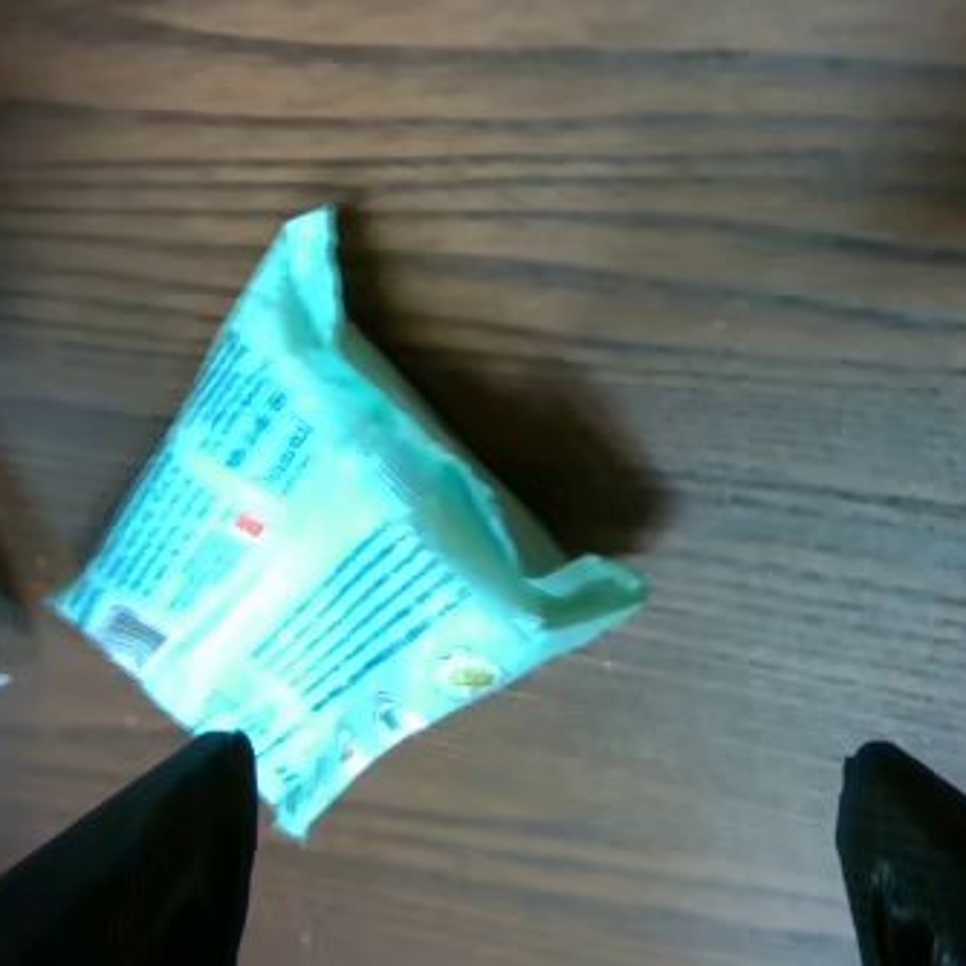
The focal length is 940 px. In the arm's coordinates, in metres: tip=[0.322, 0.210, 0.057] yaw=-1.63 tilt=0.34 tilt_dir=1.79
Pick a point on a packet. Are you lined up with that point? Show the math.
Packet: at (322, 591)
Going straight down, the gripper lands at: (692, 467)
Error right in the picture ~ -0.056 m
Error up in the picture ~ -0.023 m
Picture right, in the arm's axes = (cos(yaw), sin(yaw)) = (cos(-1.63), sin(-1.63)) = (-0.059, -0.998)
Picture up, in the arm's axes = (-sin(yaw), cos(yaw)) = (0.998, -0.059)
Move = error right * picture right + error up * picture up = -0.056 * (-0.059, -0.998) + (-0.023) * (0.998, -0.059) = (-0.020, 0.057) m
Target = tip + move = (0.322, 0.210) + (-0.020, 0.057) = (0.302, 0.267) m
Length of the move = sqrt((-0.020)**2 + 0.057**2) = 0.060 m
Lined up (within 0.02 m)? 0.060 >= 0.02, so no
